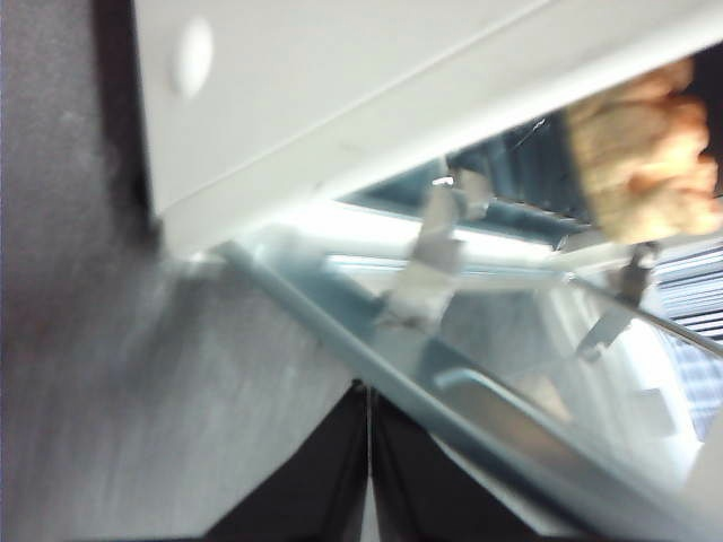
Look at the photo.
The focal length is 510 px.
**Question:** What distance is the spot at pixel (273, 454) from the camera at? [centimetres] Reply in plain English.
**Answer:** Depth: 19.8cm.

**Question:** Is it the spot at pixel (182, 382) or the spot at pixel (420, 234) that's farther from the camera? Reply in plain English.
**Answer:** The farther one is the spot at pixel (182, 382).

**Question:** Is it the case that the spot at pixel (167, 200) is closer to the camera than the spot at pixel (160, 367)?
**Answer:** Yes

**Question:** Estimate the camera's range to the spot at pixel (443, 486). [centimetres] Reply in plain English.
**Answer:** I'd say 7.6cm.

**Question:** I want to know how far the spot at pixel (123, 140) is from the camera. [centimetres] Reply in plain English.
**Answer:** It's roughly 18.1cm from the lens.

